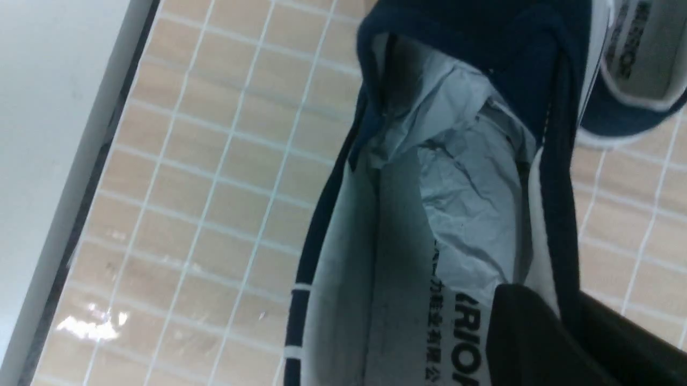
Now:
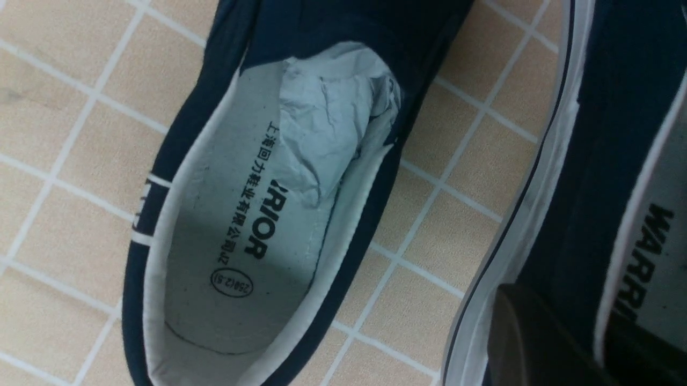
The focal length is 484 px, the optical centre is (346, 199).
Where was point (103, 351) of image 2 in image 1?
out of view
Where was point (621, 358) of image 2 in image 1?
on the gripper
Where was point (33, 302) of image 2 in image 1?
out of view
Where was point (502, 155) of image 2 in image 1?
hidden
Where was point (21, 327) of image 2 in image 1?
out of view
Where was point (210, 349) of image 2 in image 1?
out of view
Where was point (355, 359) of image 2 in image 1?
out of view
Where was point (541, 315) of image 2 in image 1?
on the gripper
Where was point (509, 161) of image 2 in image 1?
hidden
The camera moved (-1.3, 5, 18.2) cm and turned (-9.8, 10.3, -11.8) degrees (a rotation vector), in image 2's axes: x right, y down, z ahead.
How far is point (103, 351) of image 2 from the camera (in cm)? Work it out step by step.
Same point in image 1: out of view, so can't triangulate
Estimated depth ~ 21.0 cm
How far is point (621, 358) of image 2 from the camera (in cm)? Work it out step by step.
Same point in image 1: it moves with the camera, so can't triangulate
Estimated depth ~ 8.5 cm
